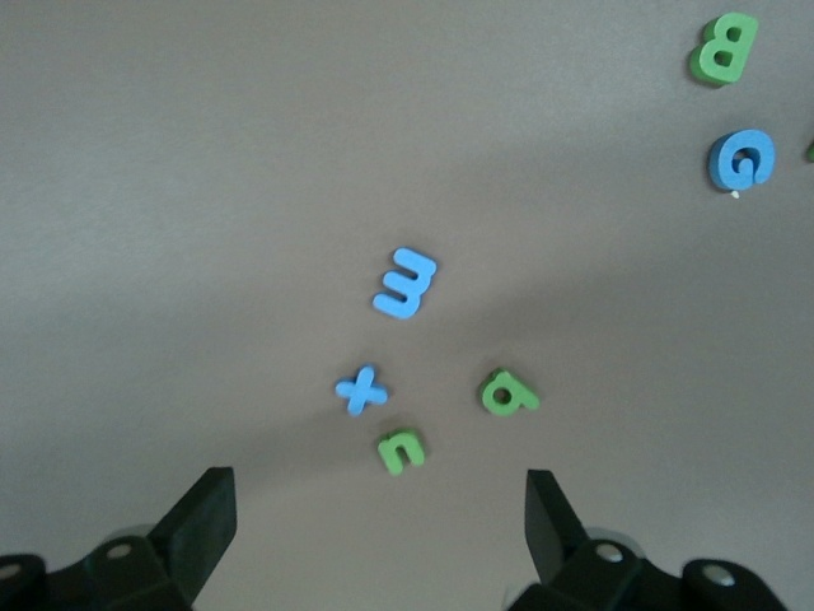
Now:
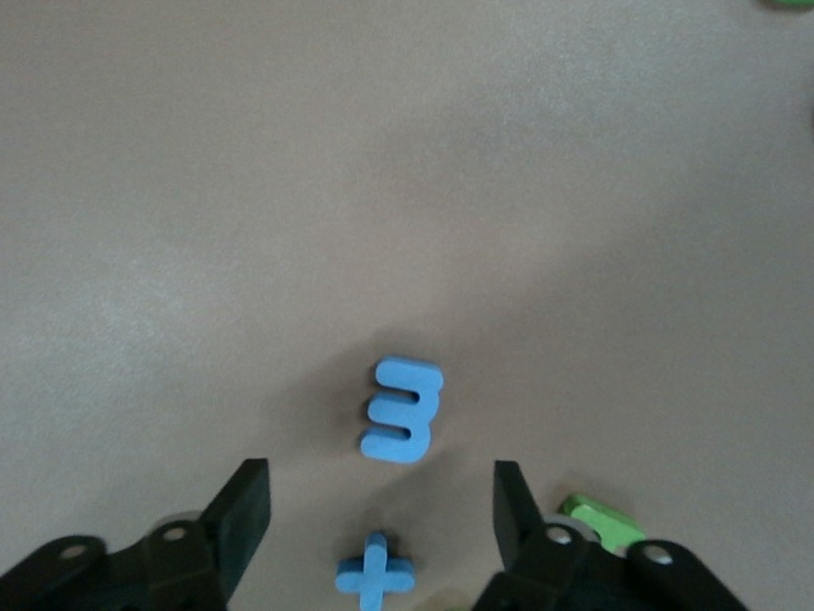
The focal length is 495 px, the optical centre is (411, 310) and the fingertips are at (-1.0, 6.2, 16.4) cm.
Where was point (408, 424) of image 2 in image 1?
[407, 292]
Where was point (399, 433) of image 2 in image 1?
[400, 297]
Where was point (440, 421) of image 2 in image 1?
[429, 295]
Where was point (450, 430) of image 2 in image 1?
[432, 304]
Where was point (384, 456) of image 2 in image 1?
[387, 310]
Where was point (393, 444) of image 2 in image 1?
[394, 303]
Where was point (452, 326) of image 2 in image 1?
[452, 237]
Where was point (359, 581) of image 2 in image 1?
[352, 389]
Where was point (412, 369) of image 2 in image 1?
[418, 258]
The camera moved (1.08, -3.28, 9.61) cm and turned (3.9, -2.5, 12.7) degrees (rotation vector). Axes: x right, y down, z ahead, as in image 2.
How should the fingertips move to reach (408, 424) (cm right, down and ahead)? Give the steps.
In image 1: (407, 292)
Lens distortion: small
Without the rotation = (407, 292) rotated by (-3.9, 2.5, -12.7) degrees = (428, 324)
Parallax in y = 324 - 424 = -100 px
Pixels from centre = 324 - 310 = 14 px
Depth = (focal length * move down - pixels from centre * move ahead) / parallax = (495 * (-3.28) - 14 * 9.61) / (-100) = (-1623.6 - 134.54) / (-100) = -1758.14 / (-100) = 17.6 cm
Right of the camera = (x - centre x) * depth / focal length = (408 - 411) * 17.6 / 495 = -0.1 cm
Down from the camera = (y - centre y) * depth / focal length = (424 - 310) * 17.6 / 495 = 4.1 cm
From the fingertips = (right, down, depth) - fingertips = (-0.1, 4.1, 17.6) - (-1.0, 6.2, 16.4) = (0.9, -2.1, 1.2) cm
Would the fingertips close on that exact spot? no
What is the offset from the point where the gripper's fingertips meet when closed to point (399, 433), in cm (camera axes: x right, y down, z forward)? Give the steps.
In image 1: (400, 297)
Lens distortion: small
Without the rotation = (400, 297) rotated by (-3.9, 2.5, -12.7) degrees = (423, 331)
Parallax in y = 331 - 433 = -102 px
Pixels from centre = 331 - 310 = 21 px
Depth = (focal length * move down - pixels from centre * move ahead) / parallax = (495 * (-3.28) - 21 * 9.61) / (-102) = (-1623.6 - 201.81) / (-102) = -1825.41 / (-102) = 17.9 cm
Right of the camera = (x - centre x) * depth / focal length = (399 - 411) * 17.9 / 495 = -0.4 cm
Down from the camera = (y - centre y) * depth / focal length = (433 - 310) * 17.9 / 495 = 4.4 cm
From the fingertips = (right, down, depth) - fingertips = (-0.4, 4.4, 17.9) - (-1.0, 6.2, 16.4) = (0.6, -1.8, 1.5) cm
Would the fingertips close on that exact spot? no
